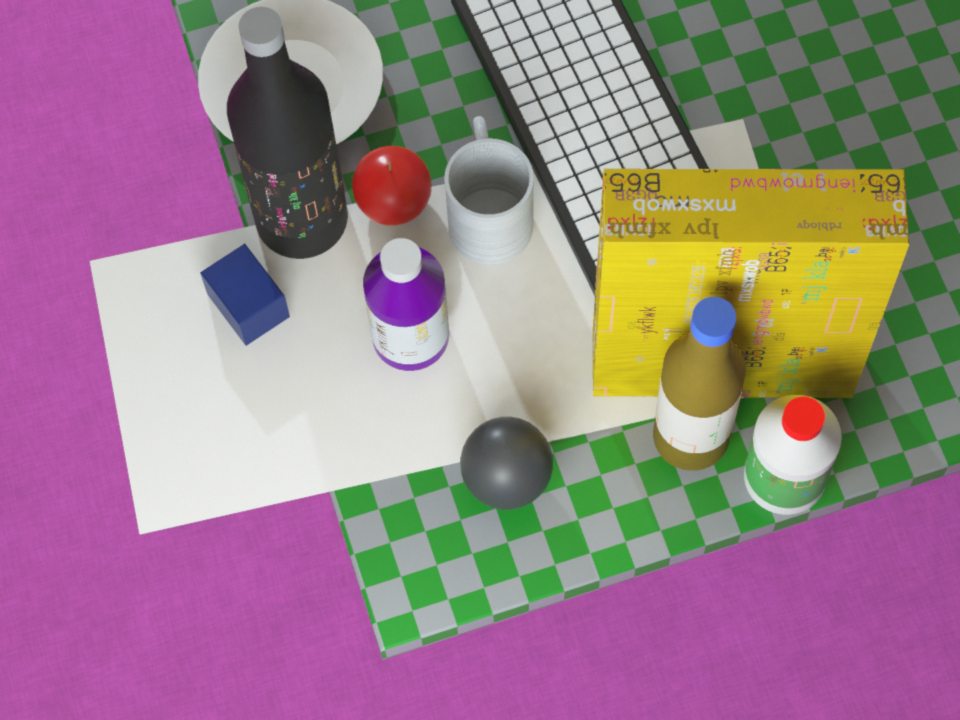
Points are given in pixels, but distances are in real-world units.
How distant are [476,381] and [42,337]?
1.165m

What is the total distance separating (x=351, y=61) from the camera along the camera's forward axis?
1861mm

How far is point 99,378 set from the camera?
2.764 m

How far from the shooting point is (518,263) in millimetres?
1796

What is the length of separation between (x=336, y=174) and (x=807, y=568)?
1.127 meters

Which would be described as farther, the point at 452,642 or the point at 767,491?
the point at 452,642

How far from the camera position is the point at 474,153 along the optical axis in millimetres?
1754

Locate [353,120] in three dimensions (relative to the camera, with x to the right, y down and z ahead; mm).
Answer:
(-104, -197, 1831)

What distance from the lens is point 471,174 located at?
1785mm

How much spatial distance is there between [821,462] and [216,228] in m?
1.368

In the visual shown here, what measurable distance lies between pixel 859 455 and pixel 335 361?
0.418m

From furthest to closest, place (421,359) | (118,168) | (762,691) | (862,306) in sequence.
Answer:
(118,168), (762,691), (421,359), (862,306)

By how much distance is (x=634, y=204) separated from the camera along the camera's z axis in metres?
1.499

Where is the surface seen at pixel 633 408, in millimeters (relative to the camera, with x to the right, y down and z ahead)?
(120, 38, 1746)

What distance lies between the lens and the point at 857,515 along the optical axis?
8.780ft

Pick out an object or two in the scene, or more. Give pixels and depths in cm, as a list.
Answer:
- bottle (791, 454): 162.1 cm
- box (752, 255): 150.4 cm

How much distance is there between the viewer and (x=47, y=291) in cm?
281.0

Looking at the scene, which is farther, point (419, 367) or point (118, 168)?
point (118, 168)
